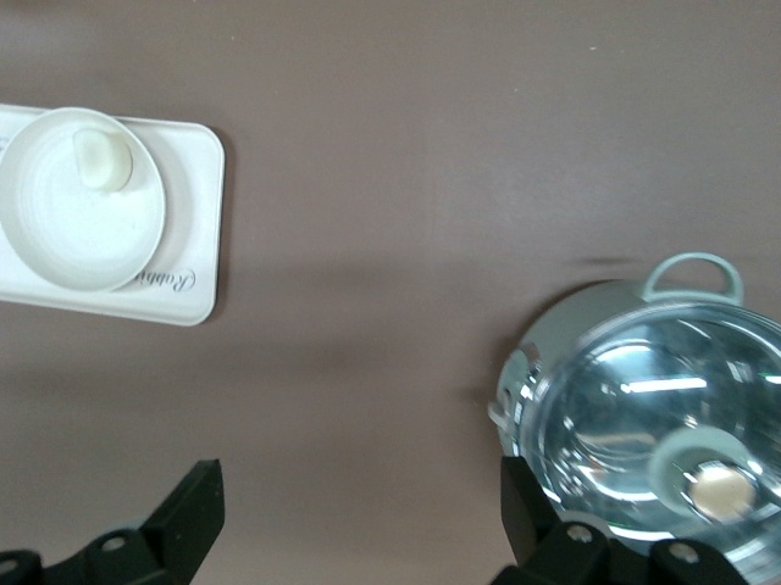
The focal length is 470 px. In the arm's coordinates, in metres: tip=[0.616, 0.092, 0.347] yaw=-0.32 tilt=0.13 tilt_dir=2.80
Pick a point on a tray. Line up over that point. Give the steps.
Tray: at (197, 262)
Spot straight below the gripper: (423, 313)
Offset right in the image ≈ -0.251 m
Offset up in the image ≈ 0.056 m
Image right, in the arm's axes = (cos(yaw), sin(yaw)) = (cos(-0.32), sin(-0.32)) = (0.949, -0.315)
Image up, in the arm's axes = (-sin(yaw), cos(yaw)) = (0.315, 0.949)
Move = offset right × image right + offset up × image up = -0.251 × (0.949, -0.315) + 0.056 × (0.315, 0.949) = (-0.221, 0.132) m
Goal = tip + move = (0.616, 0.092) + (-0.221, 0.132) = (0.395, 0.224) m
Distance to move = √((-0.221)² + 0.132²) = 0.257 m
Lined up before moving (within 0.02 m)? 0.257 ≥ 0.02, so no
